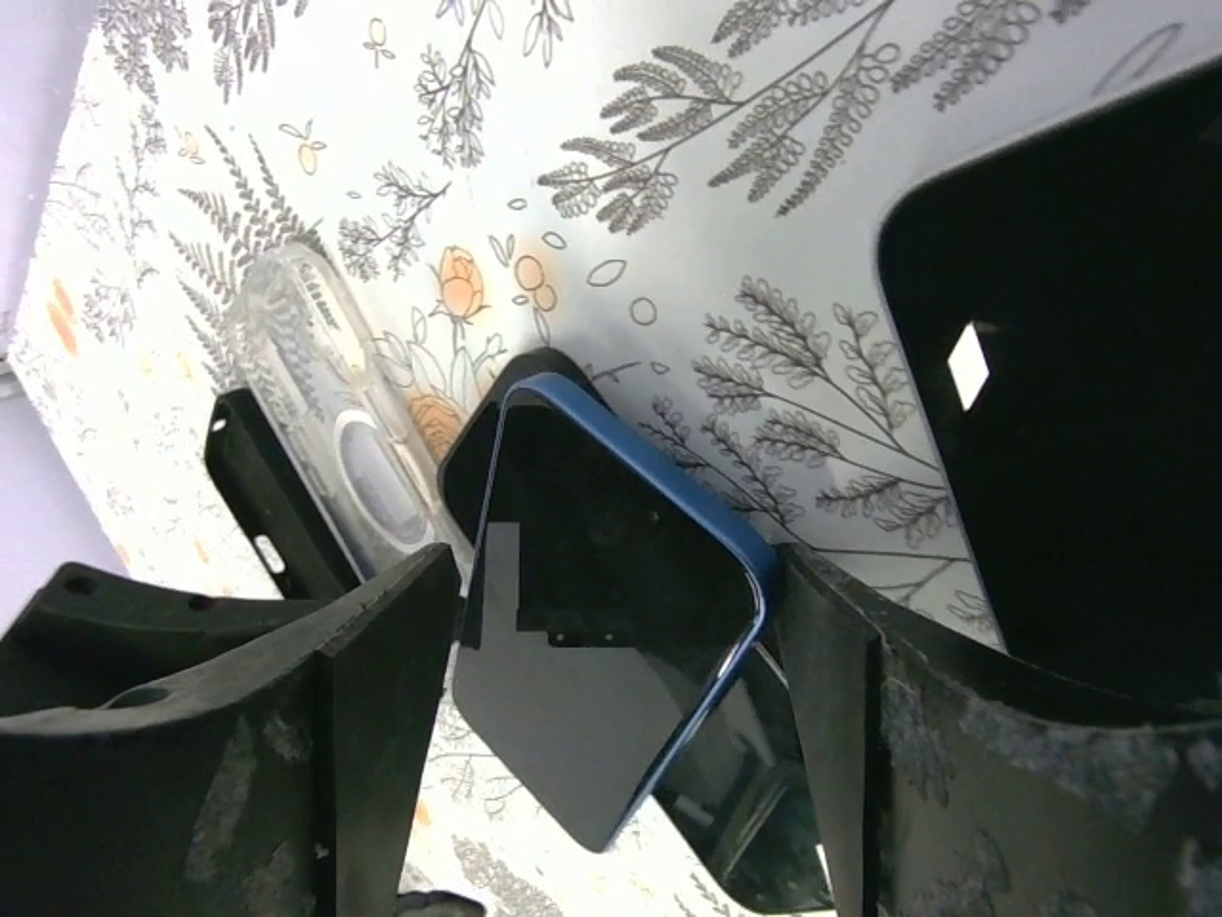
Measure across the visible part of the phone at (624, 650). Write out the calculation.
Actual span ~ 6.9 cm
Endpoints: (480, 534), (706, 716)
Span in pixels = sqrt((706 - 480)**2 + (716 - 534)**2) = 290 px
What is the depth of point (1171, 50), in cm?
8.3
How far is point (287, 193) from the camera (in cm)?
21.9
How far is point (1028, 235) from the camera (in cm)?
9.1
